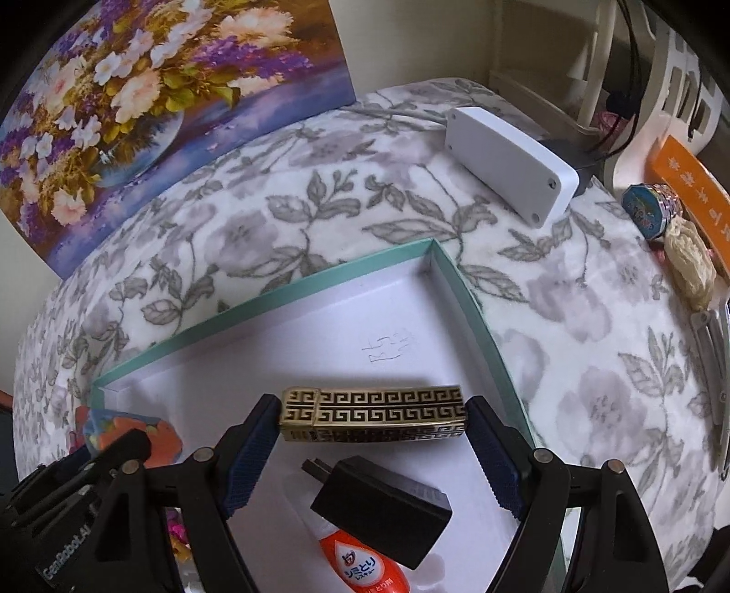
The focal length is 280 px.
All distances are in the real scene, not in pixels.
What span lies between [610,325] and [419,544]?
173 mm

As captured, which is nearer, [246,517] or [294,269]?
[246,517]

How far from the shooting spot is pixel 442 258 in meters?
0.140

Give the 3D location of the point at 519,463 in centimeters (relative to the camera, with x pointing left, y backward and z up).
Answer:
(-4.5, -6.8, -4.2)

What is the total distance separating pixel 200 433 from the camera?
5.74 inches

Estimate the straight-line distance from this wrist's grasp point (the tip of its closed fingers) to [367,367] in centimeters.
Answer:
2.3

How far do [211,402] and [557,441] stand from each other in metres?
0.206

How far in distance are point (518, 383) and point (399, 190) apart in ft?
0.515

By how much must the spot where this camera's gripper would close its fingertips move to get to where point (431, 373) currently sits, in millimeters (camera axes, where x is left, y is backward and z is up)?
(-31, -14, 9)

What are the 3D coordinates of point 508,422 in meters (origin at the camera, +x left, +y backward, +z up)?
(-0.066, -0.117, -0.048)

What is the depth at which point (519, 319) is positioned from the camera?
0.149 metres

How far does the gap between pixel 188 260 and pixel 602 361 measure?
321 millimetres

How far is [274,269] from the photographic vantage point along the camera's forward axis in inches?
7.25

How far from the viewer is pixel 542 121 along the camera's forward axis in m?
0.255

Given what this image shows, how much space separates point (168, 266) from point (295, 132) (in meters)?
0.197

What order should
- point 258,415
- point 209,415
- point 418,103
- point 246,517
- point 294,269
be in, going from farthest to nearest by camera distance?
point 418,103 → point 294,269 → point 209,415 → point 246,517 → point 258,415

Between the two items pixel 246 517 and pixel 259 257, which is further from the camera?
pixel 259 257

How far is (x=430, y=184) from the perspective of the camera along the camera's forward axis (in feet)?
0.638

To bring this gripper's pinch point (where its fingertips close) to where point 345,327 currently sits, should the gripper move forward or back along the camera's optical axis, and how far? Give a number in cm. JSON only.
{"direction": "forward", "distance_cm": 2.9}

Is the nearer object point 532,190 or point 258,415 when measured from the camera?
point 258,415

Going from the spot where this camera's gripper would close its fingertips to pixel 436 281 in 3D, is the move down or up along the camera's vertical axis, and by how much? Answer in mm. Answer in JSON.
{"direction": "up", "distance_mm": 59}

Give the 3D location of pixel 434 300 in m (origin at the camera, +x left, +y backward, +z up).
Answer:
(-0.037, -0.157, 0.012)

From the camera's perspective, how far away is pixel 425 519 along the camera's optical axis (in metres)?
0.083

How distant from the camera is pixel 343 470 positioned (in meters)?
0.097

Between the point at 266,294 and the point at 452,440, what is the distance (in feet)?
0.403

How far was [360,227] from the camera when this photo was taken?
187 millimetres

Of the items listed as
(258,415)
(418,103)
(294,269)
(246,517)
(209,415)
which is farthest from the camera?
(418,103)
